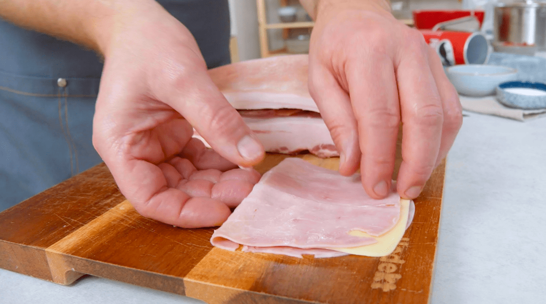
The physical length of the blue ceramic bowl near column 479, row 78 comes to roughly 13.0 centimetres.
